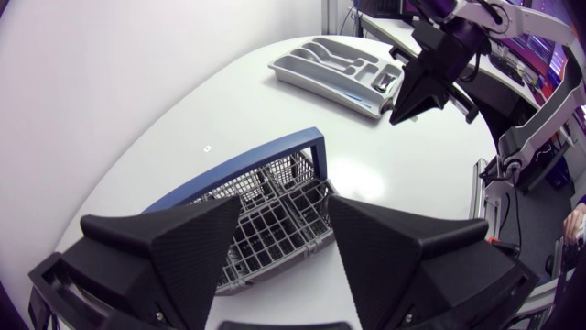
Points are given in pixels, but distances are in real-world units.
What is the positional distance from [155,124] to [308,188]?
0.560m

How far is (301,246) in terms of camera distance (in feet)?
0.705

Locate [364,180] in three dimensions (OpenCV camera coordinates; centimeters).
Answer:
(16.1, 6.1, 39.0)

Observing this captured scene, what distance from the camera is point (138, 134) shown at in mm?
554

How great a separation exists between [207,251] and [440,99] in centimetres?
27.5

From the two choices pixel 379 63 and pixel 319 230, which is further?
pixel 379 63

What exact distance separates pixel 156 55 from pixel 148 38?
0.062m

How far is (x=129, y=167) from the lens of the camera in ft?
1.552

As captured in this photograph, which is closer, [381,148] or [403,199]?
[403,199]

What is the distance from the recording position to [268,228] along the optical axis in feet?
0.763

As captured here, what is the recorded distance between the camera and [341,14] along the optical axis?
1.178m

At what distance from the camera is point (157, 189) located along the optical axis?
42.2 cm

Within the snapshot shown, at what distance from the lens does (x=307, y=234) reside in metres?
0.224

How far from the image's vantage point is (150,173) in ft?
1.485

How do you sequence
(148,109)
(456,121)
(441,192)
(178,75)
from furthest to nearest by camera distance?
(178,75) → (148,109) → (456,121) → (441,192)

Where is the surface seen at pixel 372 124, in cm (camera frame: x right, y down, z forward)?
(21.7, -6.3, 47.9)

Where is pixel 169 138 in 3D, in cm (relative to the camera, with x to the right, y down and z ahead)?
(-32.3, -3.0, 52.2)

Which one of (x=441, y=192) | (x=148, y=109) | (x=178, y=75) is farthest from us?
(x=178, y=75)

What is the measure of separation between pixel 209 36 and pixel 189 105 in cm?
26.7

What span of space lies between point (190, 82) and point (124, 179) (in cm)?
39.8

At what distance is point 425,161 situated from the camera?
395mm

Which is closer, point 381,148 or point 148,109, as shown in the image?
point 381,148

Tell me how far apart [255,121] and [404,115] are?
14.51 inches
